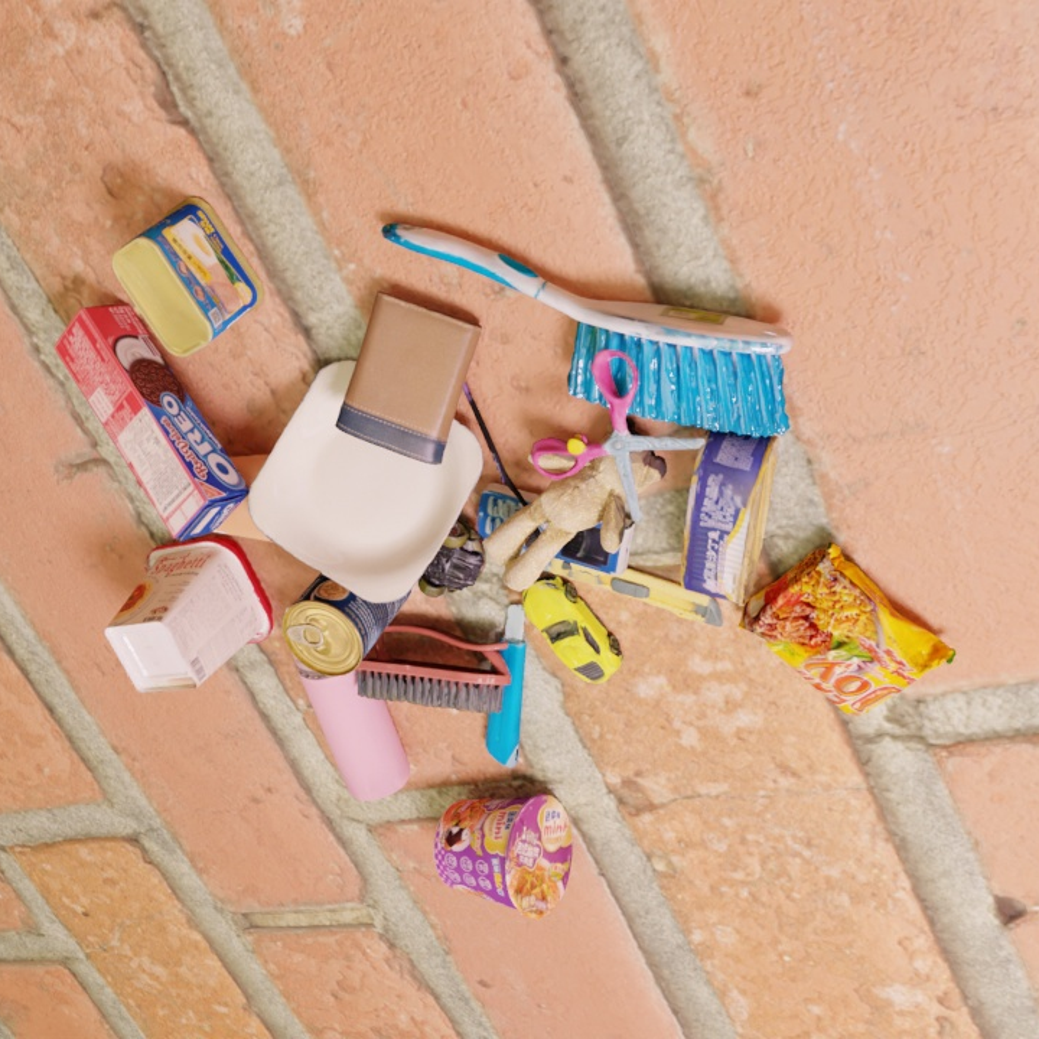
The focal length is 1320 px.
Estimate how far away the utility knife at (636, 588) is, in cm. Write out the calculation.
Edges: (553, 558), (723, 616)
Real span across the view: about 14.6 cm
Span in the image = sqrt((723 - 553)^2 + (616 - 558)^2) = 180 px
Depth = focal length * real span / span in the image = 1320 * 14.6 / 180 = 107.1 cm
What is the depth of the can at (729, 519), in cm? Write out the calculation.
Edges: (738, 436), (714, 597)
Real span across the view: about 11.9 cm
Span in the image = sqrt((738 - 714)^2 + (597 - 436)^2) = 163 px
Depth = focal length * real span / span in the image = 1320 * 11.9 / 163 = 96.4 cm
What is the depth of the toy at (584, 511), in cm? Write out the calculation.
Edges: (485, 566), (667, 469)
Real span across the view: about 15.6 cm
Span in the image = sqrt((667 - 485)^2 + (566 - 469)^2) = 206 px
Depth = focal length * real span / span in the image = 1320 * 15.6 / 206 = 100.0 cm
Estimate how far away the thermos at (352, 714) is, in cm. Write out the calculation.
Edges: (308, 599), (382, 799)
Real span across the view: about 20.0 cm
Span in the image = sqrt((382 - 308)^2 + (799 - 599)^2) = 213 px
Depth = focal length * real span / span in the image = 1320 * 20.0 / 213 = 123.9 cm
